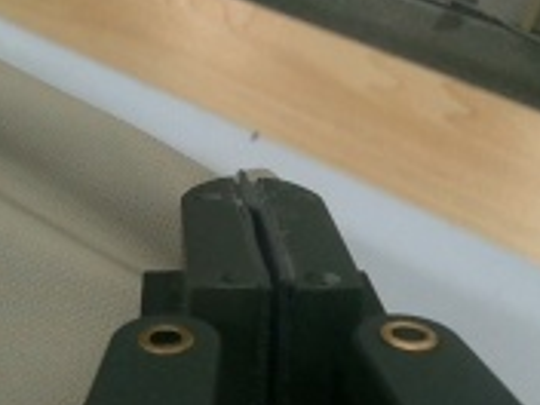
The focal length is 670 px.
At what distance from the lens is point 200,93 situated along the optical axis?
0.332 m

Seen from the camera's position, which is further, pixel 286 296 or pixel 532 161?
pixel 532 161

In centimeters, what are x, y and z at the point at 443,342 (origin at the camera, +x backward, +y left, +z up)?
(-7.6, -1.9, -1.6)

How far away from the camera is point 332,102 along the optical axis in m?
0.330

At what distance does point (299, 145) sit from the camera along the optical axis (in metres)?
0.312

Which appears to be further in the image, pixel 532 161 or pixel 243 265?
pixel 532 161

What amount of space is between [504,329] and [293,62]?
17.7cm

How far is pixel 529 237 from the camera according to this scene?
0.924 feet

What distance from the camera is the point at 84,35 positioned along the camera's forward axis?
0.359 meters

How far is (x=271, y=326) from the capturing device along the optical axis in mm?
85

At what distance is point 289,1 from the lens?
156.6 cm

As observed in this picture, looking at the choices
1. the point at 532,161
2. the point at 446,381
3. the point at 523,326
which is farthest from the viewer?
the point at 532,161

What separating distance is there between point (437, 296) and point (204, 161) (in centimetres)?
10.5

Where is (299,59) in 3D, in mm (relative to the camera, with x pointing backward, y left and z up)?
(-350, -14, 72)

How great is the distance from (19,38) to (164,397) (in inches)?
11.90

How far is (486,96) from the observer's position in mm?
336

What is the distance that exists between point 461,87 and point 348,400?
0.936ft

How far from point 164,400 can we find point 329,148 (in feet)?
0.835

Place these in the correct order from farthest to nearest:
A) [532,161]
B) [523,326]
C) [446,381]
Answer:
1. [532,161]
2. [523,326]
3. [446,381]

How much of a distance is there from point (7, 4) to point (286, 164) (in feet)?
0.687

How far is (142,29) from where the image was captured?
0.364 meters

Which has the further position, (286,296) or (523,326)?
(523,326)

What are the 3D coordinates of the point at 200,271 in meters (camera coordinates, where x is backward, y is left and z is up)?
(-0.084, 0.009, -0.009)
